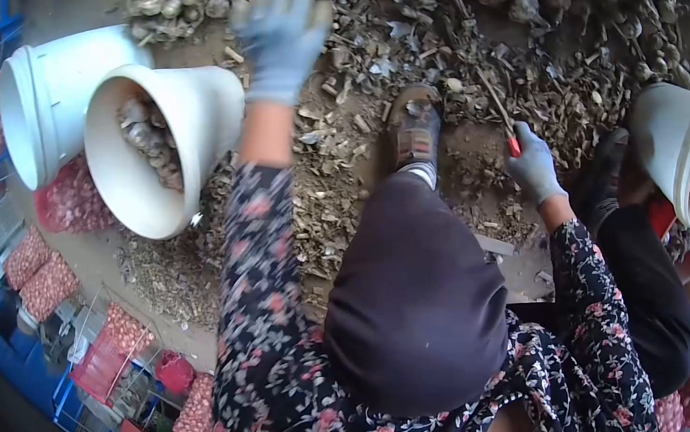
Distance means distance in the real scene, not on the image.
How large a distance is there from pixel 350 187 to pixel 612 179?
56.8 cm

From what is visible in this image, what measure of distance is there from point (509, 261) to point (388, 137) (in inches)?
17.39

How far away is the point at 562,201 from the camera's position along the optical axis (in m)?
0.334

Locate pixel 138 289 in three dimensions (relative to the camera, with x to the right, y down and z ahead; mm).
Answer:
(-1016, 353, 1127)

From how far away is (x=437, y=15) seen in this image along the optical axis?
14.89 inches

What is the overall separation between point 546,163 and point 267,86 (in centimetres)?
40.4

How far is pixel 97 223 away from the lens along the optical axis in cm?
90.6

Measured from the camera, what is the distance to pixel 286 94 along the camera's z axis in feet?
1.024

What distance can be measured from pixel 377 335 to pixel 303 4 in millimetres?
321

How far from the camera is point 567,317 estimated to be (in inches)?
10.88

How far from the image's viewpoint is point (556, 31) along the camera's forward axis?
328 mm

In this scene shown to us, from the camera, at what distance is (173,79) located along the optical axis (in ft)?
1.119

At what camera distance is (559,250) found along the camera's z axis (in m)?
0.311

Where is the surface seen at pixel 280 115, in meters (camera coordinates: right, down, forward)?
(-0.076, -0.115, 0.317)

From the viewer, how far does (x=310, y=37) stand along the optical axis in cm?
27.3

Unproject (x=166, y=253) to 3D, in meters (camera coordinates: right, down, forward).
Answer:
(-0.645, 0.134, 0.901)
